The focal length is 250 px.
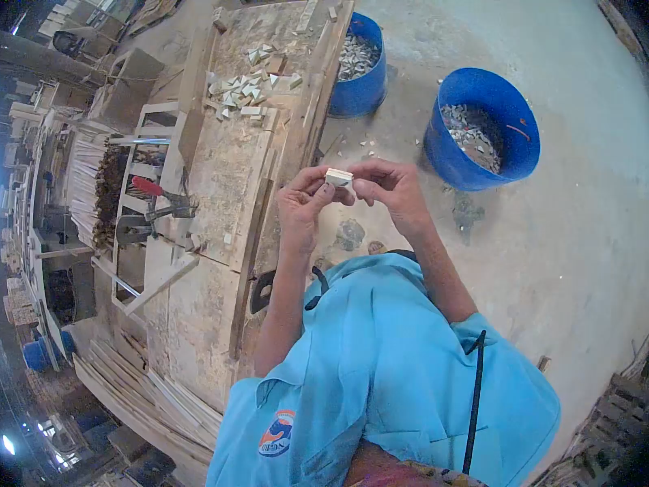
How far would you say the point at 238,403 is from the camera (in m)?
0.31

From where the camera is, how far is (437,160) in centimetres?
135.5

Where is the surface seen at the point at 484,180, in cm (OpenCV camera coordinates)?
(102.1, -38.8, 131.6)

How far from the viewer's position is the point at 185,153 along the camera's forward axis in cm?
67.6

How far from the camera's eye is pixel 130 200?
1079 millimetres

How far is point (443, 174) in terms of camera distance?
1378 millimetres

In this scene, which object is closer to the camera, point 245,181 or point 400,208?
point 400,208

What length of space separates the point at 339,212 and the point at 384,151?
47.9 cm

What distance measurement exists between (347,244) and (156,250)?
1.04 m

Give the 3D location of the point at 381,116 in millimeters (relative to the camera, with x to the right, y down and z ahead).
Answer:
(376, -829, 1453)

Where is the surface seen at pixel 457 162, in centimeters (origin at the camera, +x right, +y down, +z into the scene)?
(82.9, -49.1, 132.8)

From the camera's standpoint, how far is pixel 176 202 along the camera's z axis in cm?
65.1

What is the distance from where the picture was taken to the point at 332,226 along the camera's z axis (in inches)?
60.74

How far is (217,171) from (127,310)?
31.89 inches

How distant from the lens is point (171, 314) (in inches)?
31.19

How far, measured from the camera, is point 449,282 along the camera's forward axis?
0.36 m

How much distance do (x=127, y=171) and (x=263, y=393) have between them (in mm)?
1429

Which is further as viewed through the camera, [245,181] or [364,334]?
[245,181]

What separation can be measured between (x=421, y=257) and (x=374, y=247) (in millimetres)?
1105

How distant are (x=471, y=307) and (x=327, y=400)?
30.3 centimetres
